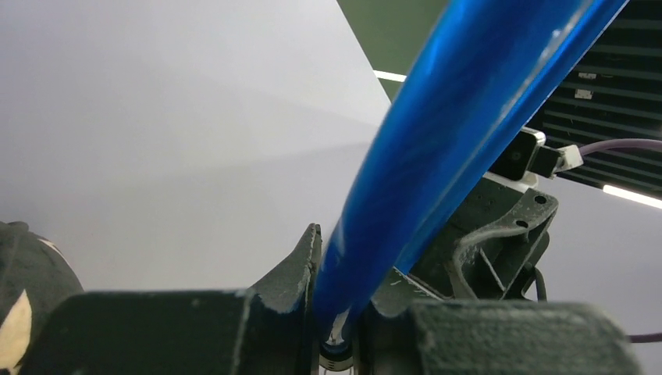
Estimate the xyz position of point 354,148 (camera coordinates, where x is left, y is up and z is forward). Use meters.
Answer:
(-0.056, 0.124, 1.083)

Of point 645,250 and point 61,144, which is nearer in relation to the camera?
point 61,144

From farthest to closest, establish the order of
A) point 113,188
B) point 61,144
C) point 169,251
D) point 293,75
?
point 293,75 > point 169,251 > point 113,188 > point 61,144

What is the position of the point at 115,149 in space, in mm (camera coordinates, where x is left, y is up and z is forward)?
(405, 70, 614)

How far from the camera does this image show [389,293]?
8.1cm

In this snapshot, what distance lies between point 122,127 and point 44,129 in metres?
0.110

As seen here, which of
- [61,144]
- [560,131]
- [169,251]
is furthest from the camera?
[560,131]

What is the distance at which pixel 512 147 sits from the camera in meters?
0.279

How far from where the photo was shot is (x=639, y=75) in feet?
6.533

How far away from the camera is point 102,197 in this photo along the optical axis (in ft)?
2.059

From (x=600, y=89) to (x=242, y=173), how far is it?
98.50 inches

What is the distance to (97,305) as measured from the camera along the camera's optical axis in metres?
0.034

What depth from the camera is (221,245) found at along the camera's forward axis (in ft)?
2.800

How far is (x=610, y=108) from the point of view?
7.505ft

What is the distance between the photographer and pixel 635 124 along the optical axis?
7.737ft

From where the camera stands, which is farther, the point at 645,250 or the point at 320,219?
the point at 320,219

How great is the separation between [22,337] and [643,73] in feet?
9.262

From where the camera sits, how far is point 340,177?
1.087 meters

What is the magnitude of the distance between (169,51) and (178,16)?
0.214 feet

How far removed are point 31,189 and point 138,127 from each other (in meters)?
0.192

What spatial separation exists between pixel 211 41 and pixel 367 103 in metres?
0.516

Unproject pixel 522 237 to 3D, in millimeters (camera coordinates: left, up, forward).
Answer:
(-127, -34, 228)

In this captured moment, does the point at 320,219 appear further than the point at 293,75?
Yes
